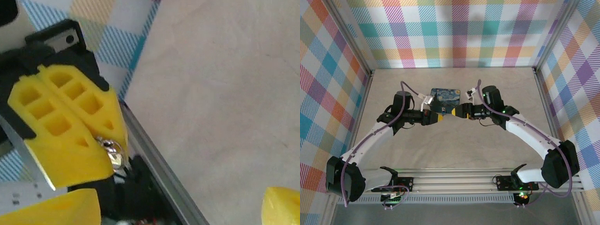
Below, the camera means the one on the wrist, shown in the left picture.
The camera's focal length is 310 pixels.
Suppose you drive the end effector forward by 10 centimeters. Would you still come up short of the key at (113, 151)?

No

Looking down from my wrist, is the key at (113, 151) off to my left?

Yes

